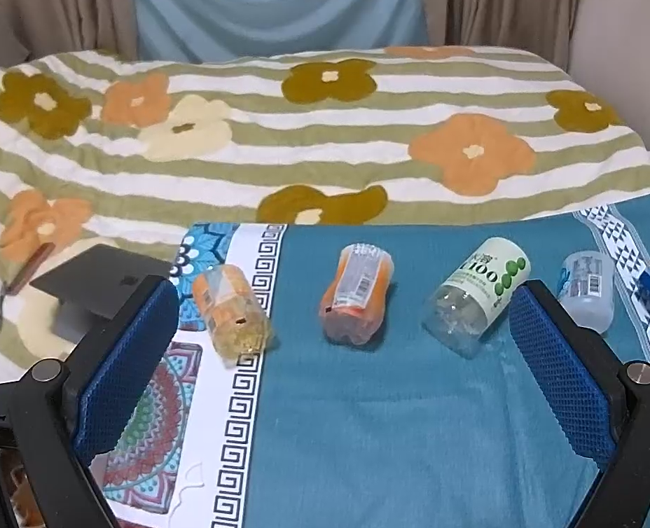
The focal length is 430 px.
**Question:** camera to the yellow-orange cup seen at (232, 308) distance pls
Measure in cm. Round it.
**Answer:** 39

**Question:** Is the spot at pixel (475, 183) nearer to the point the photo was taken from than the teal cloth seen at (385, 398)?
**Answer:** No.

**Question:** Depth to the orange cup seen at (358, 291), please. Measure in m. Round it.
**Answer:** 0.39

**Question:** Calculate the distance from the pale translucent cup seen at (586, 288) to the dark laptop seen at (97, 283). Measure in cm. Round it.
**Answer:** 68

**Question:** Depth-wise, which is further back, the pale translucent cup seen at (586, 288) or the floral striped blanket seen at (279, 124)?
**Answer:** floral striped blanket

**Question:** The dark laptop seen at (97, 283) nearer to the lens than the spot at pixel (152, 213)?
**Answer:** Yes.

